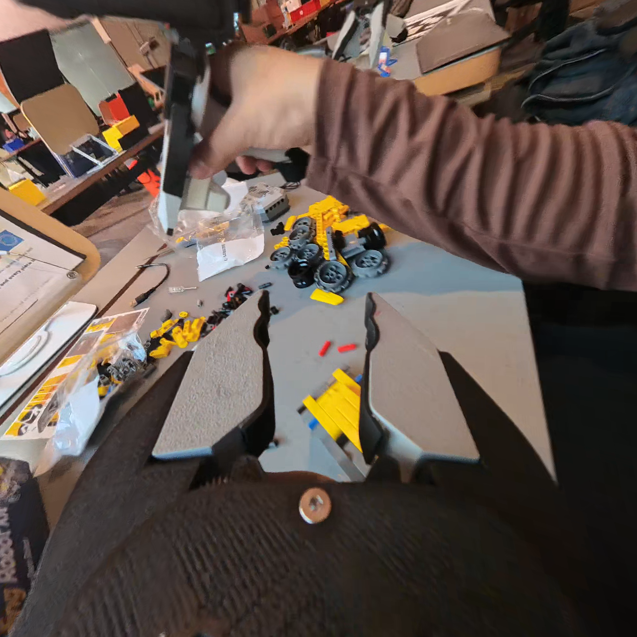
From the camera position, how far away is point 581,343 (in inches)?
9.85

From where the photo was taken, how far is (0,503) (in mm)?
219

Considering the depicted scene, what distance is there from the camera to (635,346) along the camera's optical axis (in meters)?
0.236

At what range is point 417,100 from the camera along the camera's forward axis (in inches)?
7.21

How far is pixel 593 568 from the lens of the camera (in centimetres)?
18.8

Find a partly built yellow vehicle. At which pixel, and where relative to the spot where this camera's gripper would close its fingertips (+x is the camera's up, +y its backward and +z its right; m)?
(327,248), offset (0.070, -0.171, 0.011)

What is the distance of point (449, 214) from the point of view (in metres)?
0.200

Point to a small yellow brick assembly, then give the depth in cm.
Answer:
(339, 410), 19.0 cm

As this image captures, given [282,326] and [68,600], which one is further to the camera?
[282,326]

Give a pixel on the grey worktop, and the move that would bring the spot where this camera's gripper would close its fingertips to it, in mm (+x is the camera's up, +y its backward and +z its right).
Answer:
(448, 310), offset (-8, -80, 113)

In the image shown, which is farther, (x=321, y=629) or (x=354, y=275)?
(x=354, y=275)

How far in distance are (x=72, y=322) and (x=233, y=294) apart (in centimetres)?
34.1

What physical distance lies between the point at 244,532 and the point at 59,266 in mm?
528

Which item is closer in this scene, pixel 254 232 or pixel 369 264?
pixel 369 264

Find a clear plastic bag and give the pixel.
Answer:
(214,224)

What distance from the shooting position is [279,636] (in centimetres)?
3.7

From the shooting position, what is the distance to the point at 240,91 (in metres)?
0.191

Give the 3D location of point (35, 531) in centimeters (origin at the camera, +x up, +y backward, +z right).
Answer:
(-17.3, -21.8, -23.0)

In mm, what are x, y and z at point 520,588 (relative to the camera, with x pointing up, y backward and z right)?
(-41, -41, 31)

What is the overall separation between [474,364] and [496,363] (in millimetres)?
14

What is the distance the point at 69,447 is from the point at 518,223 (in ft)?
1.377
